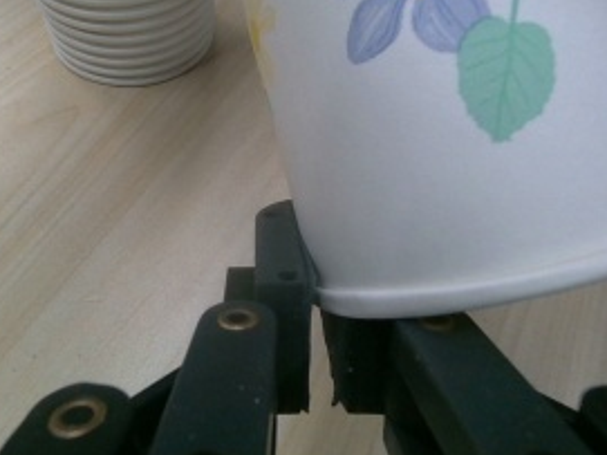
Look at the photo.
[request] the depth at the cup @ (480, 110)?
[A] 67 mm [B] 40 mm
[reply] A
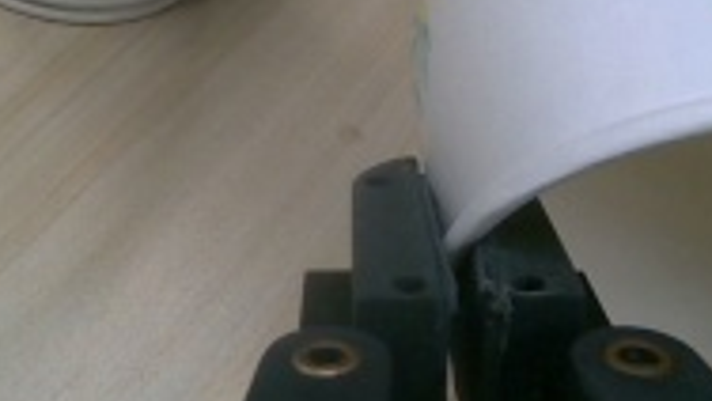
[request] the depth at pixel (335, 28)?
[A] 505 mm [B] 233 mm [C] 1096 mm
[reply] B
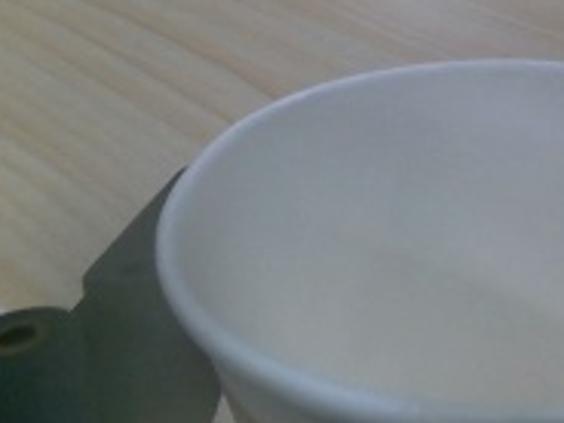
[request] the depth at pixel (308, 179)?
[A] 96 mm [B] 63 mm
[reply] A
